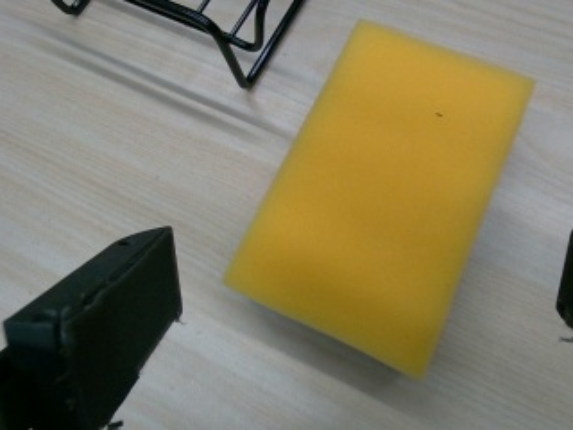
(1) What's the yellow sponge's width?
Solution: 7.3 cm.
(2) What's the end-to-end length of the yellow sponge?
Solution: 11.3 cm.
(3) depth of the yellow sponge
Solution: 13.7 cm.
